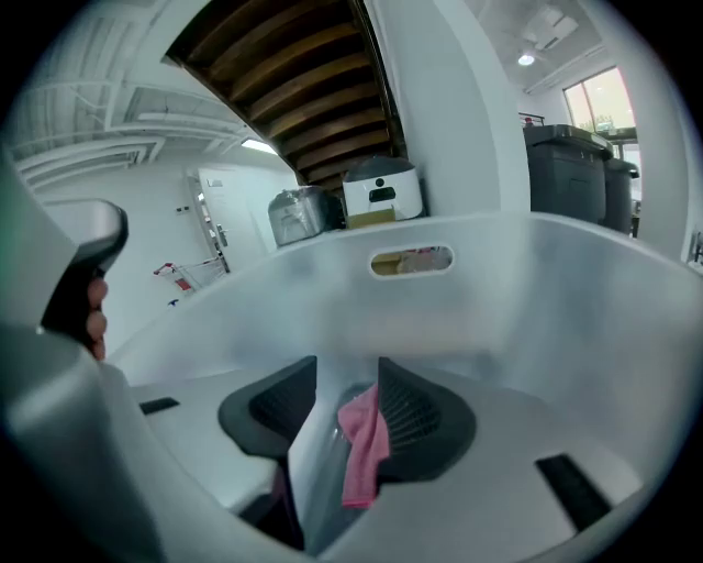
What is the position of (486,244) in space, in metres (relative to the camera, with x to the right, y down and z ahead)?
(0.128, -0.030, 0.127)

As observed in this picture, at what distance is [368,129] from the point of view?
141.6 centimetres

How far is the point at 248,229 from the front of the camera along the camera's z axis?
2.584 meters

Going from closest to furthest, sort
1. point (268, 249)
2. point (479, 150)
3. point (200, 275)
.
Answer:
1. point (479, 150)
2. point (200, 275)
3. point (268, 249)

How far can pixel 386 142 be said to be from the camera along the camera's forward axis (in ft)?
5.041

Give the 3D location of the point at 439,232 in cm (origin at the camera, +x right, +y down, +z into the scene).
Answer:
(8.2, -4.0, 13.7)

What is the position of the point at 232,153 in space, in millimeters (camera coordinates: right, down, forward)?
(-2061, -2179, 2146)

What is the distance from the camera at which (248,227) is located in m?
2.579

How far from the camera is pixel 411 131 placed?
1125 millimetres

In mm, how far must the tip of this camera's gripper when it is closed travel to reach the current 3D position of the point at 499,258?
167

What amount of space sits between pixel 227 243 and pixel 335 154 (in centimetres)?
194.9

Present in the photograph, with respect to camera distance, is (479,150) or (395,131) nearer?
(479,150)

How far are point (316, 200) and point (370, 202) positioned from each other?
521mm

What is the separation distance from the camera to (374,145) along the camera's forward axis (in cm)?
158.6

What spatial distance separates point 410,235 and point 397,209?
0.953m

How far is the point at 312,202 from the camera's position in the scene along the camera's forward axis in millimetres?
1265

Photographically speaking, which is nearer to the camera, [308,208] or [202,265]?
[308,208]

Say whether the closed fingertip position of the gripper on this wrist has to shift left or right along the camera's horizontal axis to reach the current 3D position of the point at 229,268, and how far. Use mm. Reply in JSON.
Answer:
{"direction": "left", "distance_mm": 1760}

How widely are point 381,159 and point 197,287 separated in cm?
216.6

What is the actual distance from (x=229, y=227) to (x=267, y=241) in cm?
91.5

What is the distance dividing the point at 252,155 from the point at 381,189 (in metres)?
3.327

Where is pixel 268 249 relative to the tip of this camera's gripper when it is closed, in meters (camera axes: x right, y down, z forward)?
(-1.584, -0.603, 2.949)

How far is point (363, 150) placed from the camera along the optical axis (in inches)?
66.16

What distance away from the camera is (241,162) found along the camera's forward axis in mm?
2366

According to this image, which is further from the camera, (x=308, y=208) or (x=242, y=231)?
(x=242, y=231)

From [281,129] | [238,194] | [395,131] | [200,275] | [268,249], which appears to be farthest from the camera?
[268,249]
